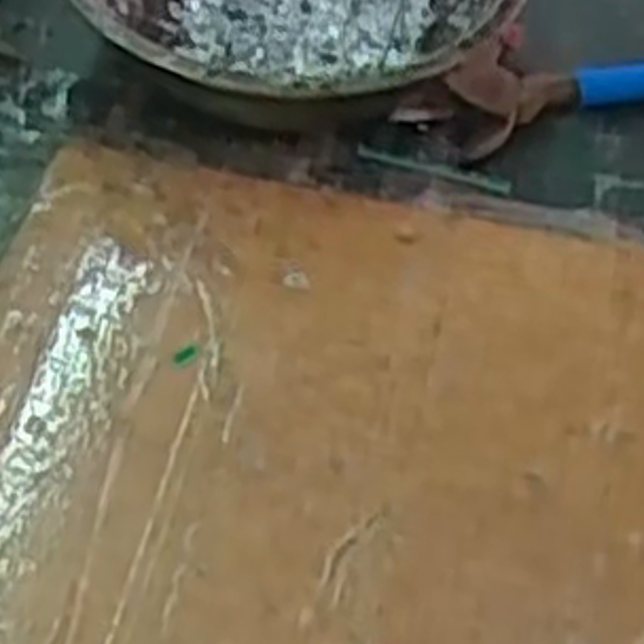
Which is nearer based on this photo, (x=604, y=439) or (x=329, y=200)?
(x=604, y=439)

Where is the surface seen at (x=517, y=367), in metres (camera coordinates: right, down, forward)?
(0.046, 0.011, 0.354)

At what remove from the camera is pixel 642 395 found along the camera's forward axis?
1.151 feet

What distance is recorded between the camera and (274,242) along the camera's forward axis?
1.235ft

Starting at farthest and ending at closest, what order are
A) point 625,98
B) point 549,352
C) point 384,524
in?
point 625,98 > point 549,352 > point 384,524

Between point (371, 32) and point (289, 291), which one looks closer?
point (289, 291)

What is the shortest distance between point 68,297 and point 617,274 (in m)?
0.137

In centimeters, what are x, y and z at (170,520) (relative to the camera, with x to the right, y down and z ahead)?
(-3.3, 4.2, 31.9)

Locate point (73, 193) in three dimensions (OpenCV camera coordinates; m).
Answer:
(-0.065, -0.033, 0.383)

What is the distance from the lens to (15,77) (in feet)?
1.364

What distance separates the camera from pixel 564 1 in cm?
45.1

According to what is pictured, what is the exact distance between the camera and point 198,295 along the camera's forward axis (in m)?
0.362

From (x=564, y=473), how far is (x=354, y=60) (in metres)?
0.144

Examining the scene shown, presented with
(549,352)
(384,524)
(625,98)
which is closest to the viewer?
(384,524)

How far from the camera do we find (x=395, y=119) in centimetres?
40.6

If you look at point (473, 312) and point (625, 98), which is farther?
point (625, 98)

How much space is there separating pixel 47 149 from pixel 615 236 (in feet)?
0.497

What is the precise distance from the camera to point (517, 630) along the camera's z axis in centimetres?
30.9

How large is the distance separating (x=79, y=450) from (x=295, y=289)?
7.0 cm

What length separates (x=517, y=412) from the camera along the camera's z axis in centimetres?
34.6

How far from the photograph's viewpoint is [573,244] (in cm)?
38.4

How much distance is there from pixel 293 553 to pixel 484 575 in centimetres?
4.0

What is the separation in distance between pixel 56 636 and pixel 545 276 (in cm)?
15.2
